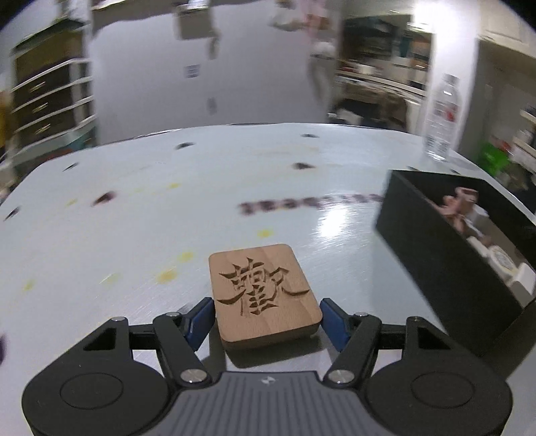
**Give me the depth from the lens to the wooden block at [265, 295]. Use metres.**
0.141

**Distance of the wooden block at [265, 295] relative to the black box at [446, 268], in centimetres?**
13.8

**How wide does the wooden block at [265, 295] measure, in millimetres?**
56

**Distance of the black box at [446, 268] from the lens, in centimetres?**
15.4

